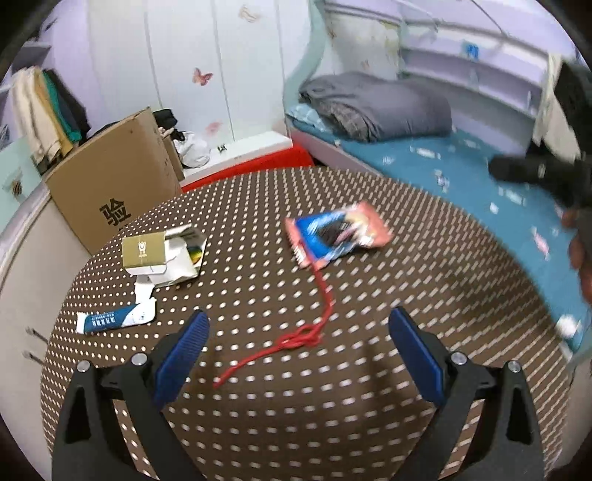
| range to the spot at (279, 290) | 6.8 inches. |
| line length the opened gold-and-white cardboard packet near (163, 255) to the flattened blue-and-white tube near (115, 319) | 3.1 inches. |
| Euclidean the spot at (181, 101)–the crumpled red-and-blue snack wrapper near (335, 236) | 54.5 inches. |
